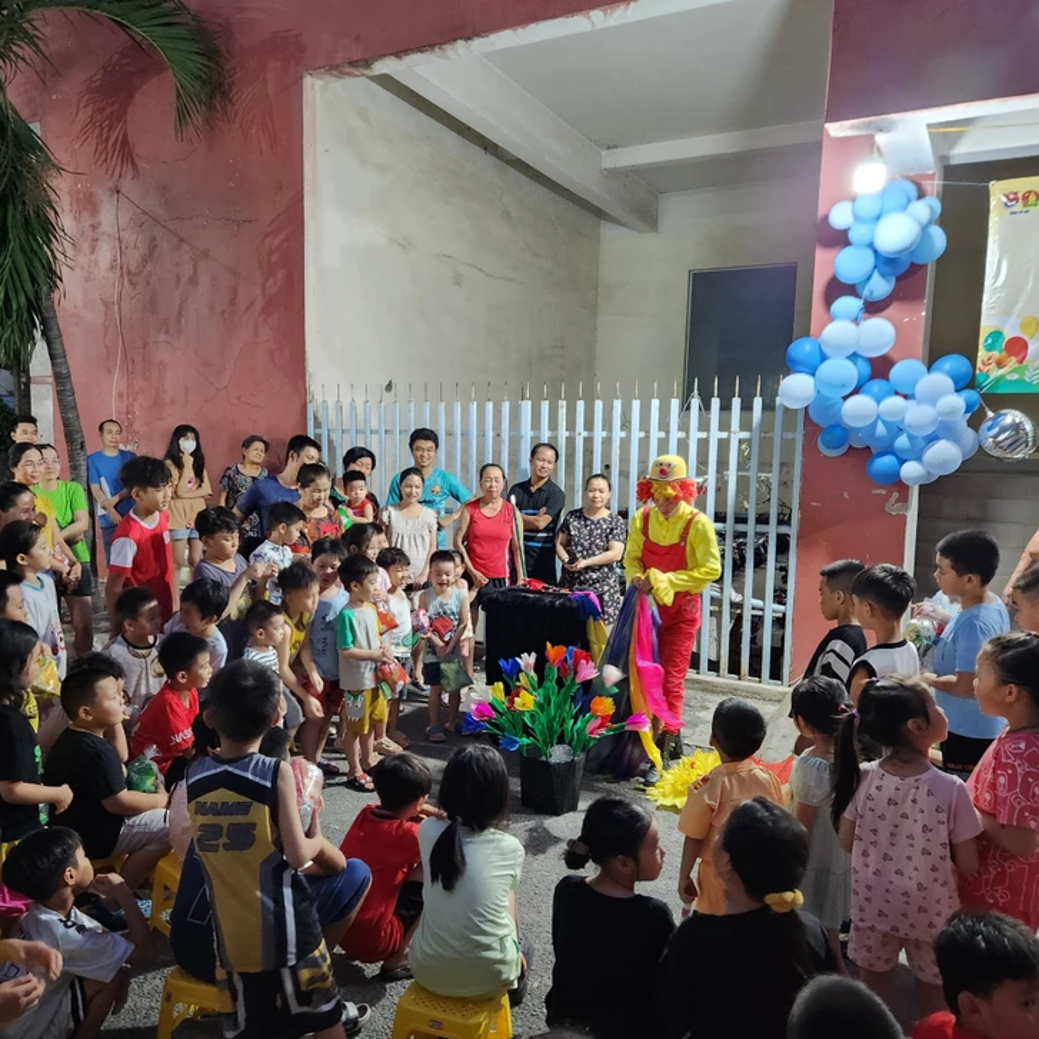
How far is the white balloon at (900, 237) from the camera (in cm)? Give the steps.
Edge pixels: (873, 233), (921, 233)
True span ≈ 28.8 cm
Apparent span = 921 − 873 = 48 px
Focal length ≈ 900 px
Depth = focal length × true span / apparent span = 900 × 28.8 / 48 = 540.0 cm
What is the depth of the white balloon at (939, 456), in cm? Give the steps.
Edge pixels: (921, 458), (963, 458)
True span ≈ 24.8 cm
Apparent span = 963 − 921 = 42 px
Depth = focal length × true span / apparent span = 900 × 24.8 / 42 = 531.4 cm
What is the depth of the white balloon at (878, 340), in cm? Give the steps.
Edge pixels: (875, 316), (875, 357)
True span ≈ 25.0 cm
Apparent span = 357 − 316 = 41 px
Depth = focal length × true span / apparent span = 900 × 25.0 / 41 = 548.8 cm
